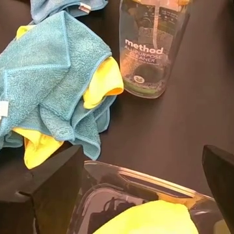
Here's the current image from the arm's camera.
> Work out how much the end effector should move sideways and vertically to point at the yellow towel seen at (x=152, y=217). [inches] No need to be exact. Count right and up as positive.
[1, -5]
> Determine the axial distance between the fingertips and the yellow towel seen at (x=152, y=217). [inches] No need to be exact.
3
